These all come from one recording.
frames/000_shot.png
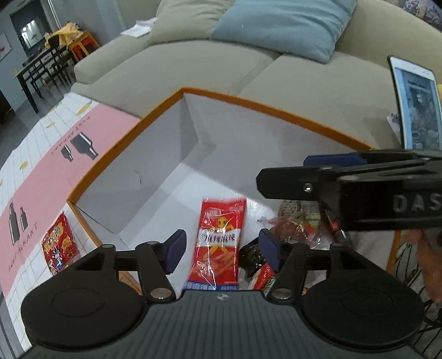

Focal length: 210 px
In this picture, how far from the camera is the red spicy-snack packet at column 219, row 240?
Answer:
23.5 cm.
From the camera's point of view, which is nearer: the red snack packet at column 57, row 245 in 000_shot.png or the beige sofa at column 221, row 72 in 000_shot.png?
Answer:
The red snack packet.
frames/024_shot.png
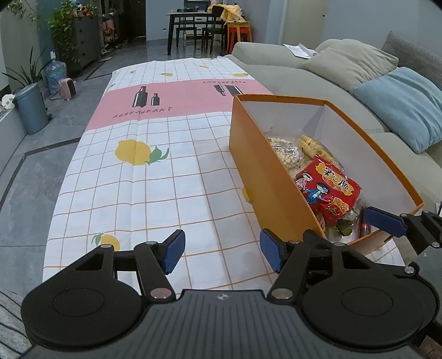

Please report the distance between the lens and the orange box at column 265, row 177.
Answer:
26.1 cm.
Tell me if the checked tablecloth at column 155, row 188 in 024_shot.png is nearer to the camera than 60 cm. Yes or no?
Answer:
Yes.
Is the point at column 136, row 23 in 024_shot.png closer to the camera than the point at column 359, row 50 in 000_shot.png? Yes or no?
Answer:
No.
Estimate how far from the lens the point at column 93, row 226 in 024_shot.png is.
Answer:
26.7 cm.
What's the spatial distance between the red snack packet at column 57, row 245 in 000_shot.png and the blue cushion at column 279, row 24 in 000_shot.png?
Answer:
74.9 cm.
